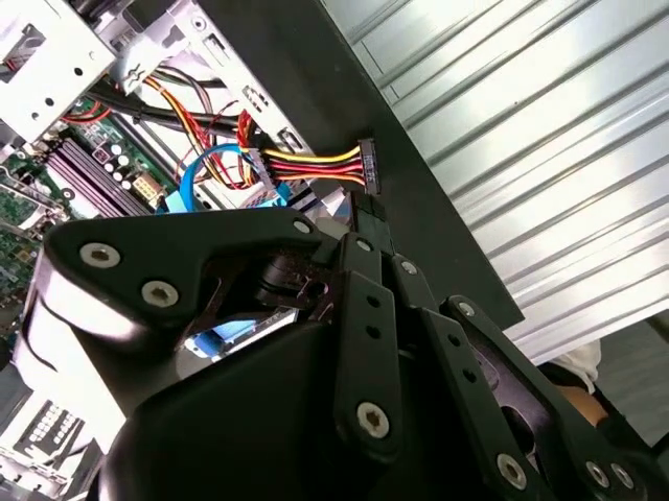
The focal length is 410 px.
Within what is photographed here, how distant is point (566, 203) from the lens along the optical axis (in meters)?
0.380

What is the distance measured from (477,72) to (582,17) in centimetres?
8.0

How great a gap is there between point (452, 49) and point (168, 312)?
0.314 meters

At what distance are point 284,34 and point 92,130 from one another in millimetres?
247

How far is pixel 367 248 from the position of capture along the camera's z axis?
123 mm

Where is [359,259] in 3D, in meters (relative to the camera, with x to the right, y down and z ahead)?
(0.007, 0.003, 0.114)

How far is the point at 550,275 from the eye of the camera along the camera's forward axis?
1.389ft

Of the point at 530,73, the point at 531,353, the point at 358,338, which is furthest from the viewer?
the point at 531,353

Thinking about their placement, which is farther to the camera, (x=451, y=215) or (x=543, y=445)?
(x=451, y=215)

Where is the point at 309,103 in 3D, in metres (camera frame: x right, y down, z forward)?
(-0.009, -0.058, 0.164)

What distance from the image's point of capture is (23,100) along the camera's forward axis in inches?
6.81

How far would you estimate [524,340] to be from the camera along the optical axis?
0.465 m

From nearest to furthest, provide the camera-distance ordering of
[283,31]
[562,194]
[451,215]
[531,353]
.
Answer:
1. [283,31]
2. [451,215]
3. [562,194]
4. [531,353]

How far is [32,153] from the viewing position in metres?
0.317

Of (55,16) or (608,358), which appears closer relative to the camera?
(55,16)

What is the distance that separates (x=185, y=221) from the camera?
9.2 centimetres

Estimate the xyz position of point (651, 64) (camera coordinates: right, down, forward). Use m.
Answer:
(0.245, -0.142, 0.315)

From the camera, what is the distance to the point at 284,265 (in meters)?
0.110

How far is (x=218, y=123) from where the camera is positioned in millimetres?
277

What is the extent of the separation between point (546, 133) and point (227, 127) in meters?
0.260

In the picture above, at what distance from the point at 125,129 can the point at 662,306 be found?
0.550 metres

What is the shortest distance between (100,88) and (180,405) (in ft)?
0.851

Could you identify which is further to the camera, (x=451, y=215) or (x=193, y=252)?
(x=451, y=215)
